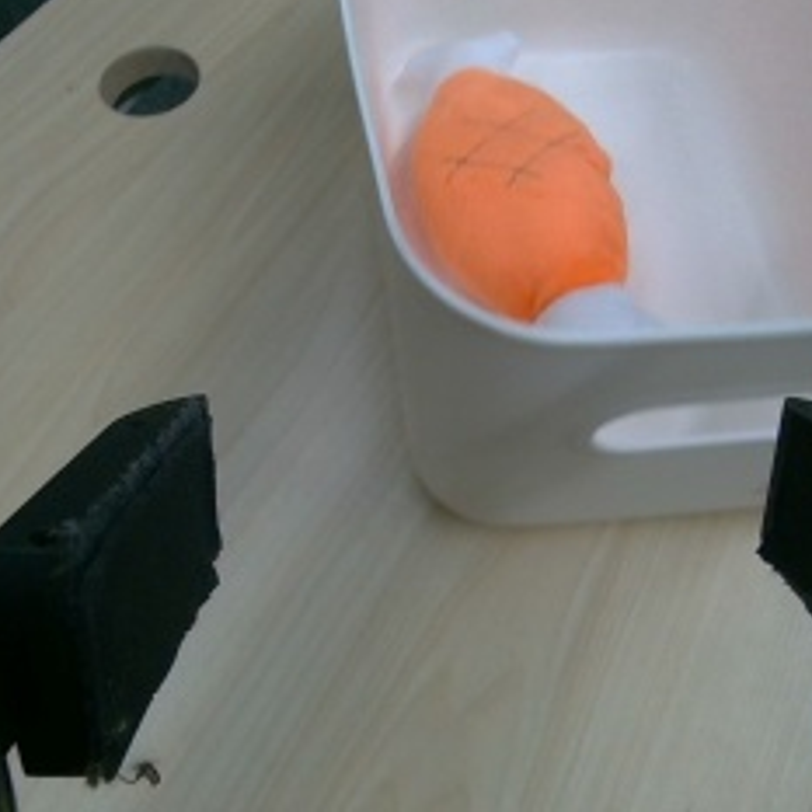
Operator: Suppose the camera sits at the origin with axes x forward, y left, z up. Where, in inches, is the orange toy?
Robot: 10.8, -1.3, 3.3
